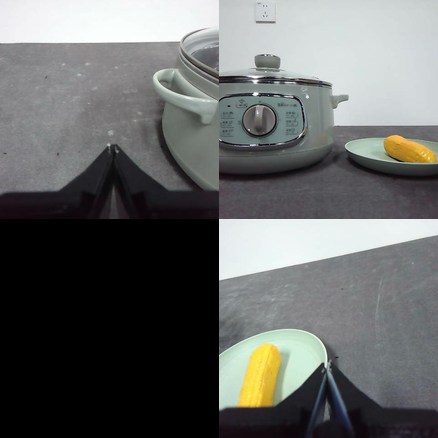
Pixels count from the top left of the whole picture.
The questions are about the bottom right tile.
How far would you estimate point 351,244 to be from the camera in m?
0.72

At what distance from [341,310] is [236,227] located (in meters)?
0.55

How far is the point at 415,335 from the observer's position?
31.2 centimetres

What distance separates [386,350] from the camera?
0.992 ft

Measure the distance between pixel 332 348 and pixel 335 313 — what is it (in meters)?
0.11

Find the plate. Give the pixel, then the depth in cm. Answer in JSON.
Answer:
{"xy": [306, 351], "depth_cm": 32.8}

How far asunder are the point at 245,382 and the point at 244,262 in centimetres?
65.2

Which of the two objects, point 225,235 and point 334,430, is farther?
point 225,235

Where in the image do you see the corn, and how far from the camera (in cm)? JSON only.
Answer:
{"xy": [262, 375], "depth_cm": 25.8}

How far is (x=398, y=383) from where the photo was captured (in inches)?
9.91

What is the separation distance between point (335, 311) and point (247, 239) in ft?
1.70

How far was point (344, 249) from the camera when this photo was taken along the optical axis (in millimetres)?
736

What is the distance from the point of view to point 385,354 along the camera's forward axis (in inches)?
11.61

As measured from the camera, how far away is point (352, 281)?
531 mm

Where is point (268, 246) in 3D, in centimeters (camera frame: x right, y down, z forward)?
(-21.6, -29.7, 74.2)

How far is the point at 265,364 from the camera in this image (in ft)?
0.90

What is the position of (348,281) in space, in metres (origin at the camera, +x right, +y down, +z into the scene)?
(0.052, -0.122, 0.536)

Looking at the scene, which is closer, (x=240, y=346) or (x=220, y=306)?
(x=240, y=346)

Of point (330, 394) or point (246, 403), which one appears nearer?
point (330, 394)
